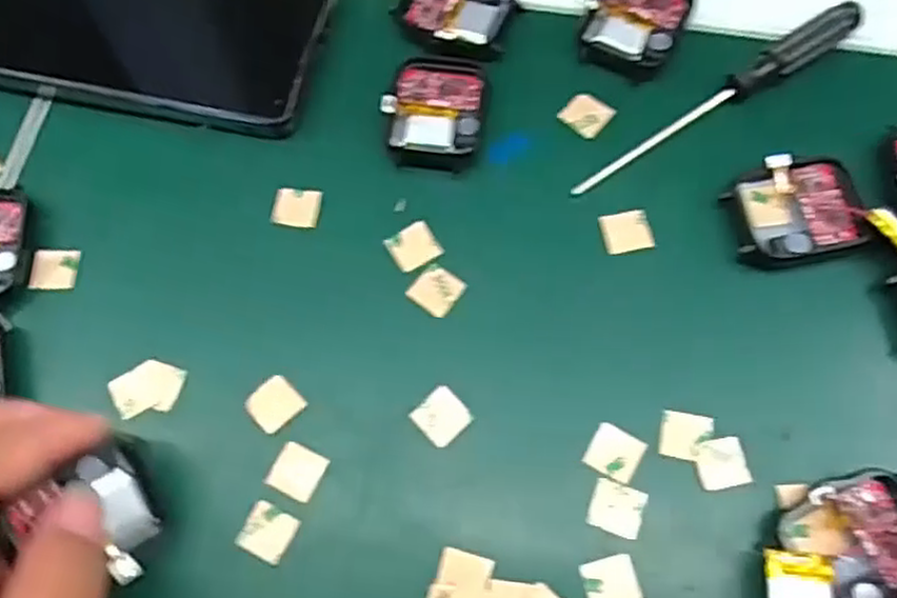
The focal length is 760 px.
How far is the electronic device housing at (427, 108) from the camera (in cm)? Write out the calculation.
Edges: (433, 58), (433, 169)
Actual size ≈ 4.3 cm
Apparent size = 169 - 58 = 111 px
Distance = focal length * actual size / apparent size = 760 * 4.3 / 111 = 29.4 cm
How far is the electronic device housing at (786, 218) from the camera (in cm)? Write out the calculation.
Edges: (734, 235), (858, 193)
Actual size ≈ 4.7 cm
Apparent size = sqrt((858 - 734)^2 + (235 - 193)^2) = 131 px
Distance = focal length * actual size / apparent size = 760 * 4.7 / 131 = 27.3 cm
